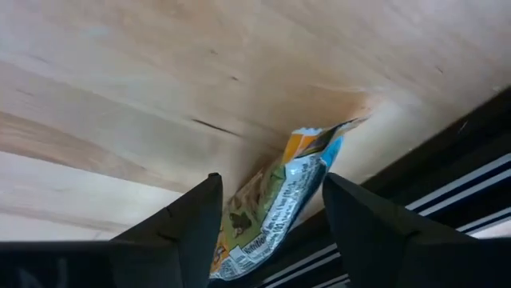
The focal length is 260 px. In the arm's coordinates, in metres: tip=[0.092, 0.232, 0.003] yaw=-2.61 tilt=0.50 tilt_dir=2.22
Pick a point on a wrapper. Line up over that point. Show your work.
Wrapper: at (279, 203)
Spot straight below the gripper: (279, 186)
Error right in the picture ≈ -0.001 m
Error up in the picture ≈ 0.008 m (measured parallel to the ground, though from here the point appears below the landing spot)
Picture right, in the arm's axes = (cos(yaw), sin(yaw)) = (cos(-2.61), sin(-2.61)) = (-0.862, -0.507)
Picture up, in the arm's axes = (-sin(yaw), cos(yaw)) = (0.507, -0.862)
Move = error right · picture right + error up · picture up = -0.001 · (-0.862, -0.507) + 0.008 · (0.507, -0.862) = (0.005, -0.006) m
Target = tip + move = (0.092, 0.232) + (0.005, -0.006) = (0.097, 0.226) m
Distance to move = √(0.005² + (-0.006)²) = 0.008 m
Lined up before moving (within 0.02 m)? 0.008 < 0.02, so yes
